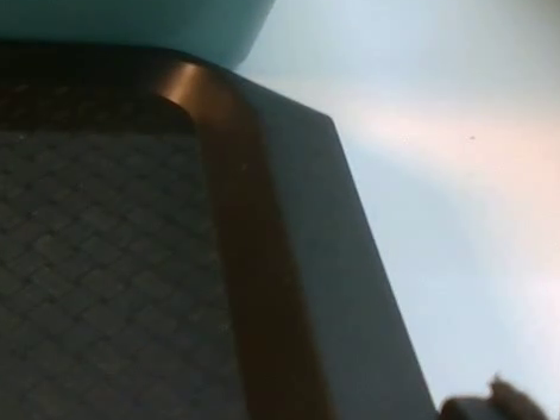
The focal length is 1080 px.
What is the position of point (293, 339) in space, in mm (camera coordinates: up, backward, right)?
(-35, -293, 3)

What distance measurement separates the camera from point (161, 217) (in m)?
0.351

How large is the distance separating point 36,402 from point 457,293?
141 mm

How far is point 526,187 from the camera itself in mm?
404

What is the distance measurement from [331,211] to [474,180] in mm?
93

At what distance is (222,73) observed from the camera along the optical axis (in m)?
0.387

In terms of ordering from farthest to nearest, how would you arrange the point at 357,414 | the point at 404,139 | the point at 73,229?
1. the point at 404,139
2. the point at 73,229
3. the point at 357,414

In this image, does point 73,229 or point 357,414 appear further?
point 73,229

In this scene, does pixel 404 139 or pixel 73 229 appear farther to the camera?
pixel 404 139

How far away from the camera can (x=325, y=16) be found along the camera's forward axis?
1.582ft

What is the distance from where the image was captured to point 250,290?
31.9cm

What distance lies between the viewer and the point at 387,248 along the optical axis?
36.5 centimetres

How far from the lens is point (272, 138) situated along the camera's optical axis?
0.350 meters

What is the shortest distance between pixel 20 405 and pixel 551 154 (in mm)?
234

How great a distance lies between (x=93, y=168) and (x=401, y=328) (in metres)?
0.125

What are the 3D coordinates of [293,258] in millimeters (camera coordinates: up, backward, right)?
(-14, -311, 4)

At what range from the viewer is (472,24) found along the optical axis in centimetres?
49.8

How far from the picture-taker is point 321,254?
31.3cm

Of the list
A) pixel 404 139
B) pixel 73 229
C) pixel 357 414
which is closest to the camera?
pixel 357 414

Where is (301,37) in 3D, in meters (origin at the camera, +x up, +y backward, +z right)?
(0.074, -0.464, 0.009)

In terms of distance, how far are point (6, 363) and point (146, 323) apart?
4.4 cm

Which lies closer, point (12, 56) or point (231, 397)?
point (231, 397)

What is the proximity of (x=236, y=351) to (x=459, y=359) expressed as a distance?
0.068 metres
